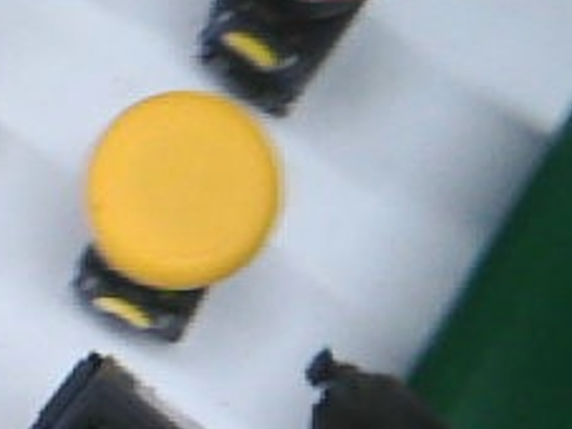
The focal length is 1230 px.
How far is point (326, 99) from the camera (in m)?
0.318
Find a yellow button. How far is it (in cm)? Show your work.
Pixel: (182, 195)
Endpoints: (183, 92), (183, 288)
Span in the image = 288 - 92 = 196 px
Real span ≈ 3.8 cm
Distance from the camera = focal length · real span / span in the image = 1230 · 3.8 / 196 = 23.8 cm
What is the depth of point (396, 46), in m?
0.322
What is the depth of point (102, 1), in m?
0.322
